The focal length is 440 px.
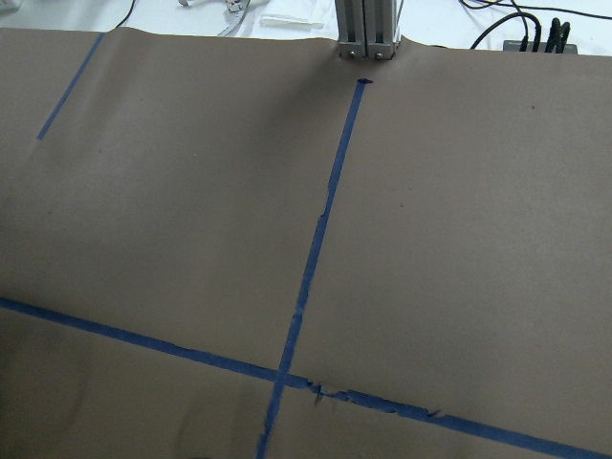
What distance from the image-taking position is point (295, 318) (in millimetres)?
408

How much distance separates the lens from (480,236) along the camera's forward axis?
41.1 centimetres

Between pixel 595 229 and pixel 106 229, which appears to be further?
pixel 106 229

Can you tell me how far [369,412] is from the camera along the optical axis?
0.36 meters

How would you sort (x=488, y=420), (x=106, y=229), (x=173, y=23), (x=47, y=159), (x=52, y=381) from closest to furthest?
1. (x=488, y=420)
2. (x=52, y=381)
3. (x=106, y=229)
4. (x=47, y=159)
5. (x=173, y=23)

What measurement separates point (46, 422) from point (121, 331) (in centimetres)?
10.2

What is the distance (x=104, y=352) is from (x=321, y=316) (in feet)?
0.70

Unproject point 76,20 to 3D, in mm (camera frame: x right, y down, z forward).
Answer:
(-445, -400, 849)

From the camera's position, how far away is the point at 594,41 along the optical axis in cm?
60.6

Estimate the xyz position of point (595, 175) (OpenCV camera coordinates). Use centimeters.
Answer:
(27.2, -5.0, 41.7)

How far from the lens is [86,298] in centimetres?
45.6

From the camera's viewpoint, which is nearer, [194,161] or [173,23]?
[194,161]

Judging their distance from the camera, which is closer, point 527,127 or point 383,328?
point 383,328

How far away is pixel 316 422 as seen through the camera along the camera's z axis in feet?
1.20

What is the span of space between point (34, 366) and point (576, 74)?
0.63m

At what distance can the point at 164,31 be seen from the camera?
0.79 metres

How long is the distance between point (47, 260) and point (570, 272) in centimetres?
52.5

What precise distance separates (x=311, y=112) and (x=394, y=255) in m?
0.20

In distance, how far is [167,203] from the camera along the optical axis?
49.1 cm

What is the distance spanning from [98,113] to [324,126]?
302 millimetres

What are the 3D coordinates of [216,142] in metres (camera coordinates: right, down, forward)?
(-0.106, -0.099, 0.517)

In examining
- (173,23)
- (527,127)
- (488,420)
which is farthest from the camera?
(173,23)

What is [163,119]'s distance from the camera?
549 millimetres
